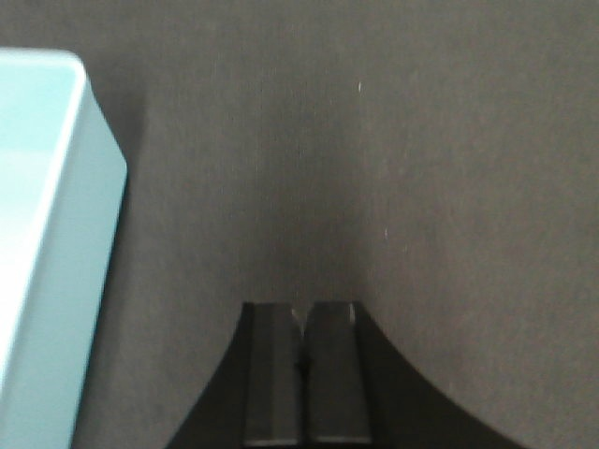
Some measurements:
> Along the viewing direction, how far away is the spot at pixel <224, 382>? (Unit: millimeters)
I'd say 83 millimeters.
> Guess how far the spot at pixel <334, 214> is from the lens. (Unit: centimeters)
Roughly 32.7 centimeters.
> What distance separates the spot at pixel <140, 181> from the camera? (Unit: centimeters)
33.5 centimeters or so.
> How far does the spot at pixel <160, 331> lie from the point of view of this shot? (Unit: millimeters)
It's 300 millimeters away.
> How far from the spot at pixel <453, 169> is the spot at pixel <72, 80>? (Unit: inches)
Best guess: 10.0 inches.
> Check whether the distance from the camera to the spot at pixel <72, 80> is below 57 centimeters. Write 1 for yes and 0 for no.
1
